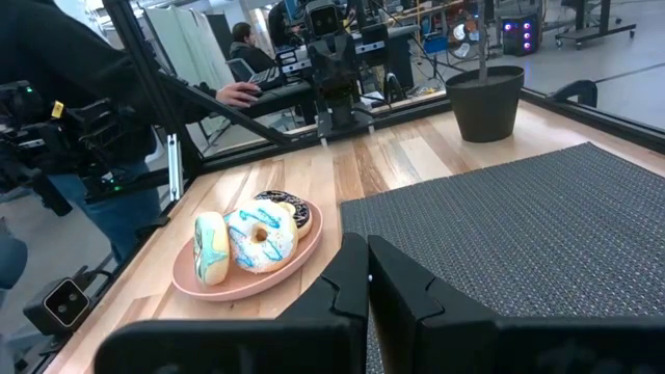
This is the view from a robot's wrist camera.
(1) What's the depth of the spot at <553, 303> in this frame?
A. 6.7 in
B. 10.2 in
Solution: B
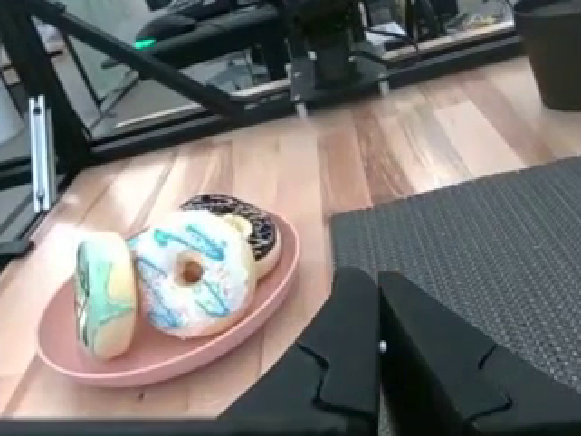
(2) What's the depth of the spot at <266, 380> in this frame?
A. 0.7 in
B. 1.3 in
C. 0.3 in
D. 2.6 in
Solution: D
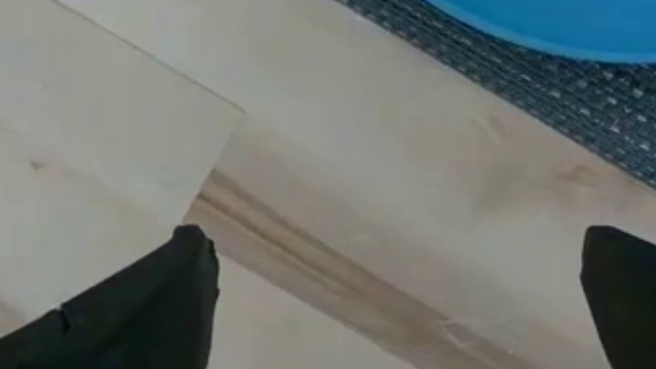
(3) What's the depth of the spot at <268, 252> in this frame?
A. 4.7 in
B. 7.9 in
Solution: B
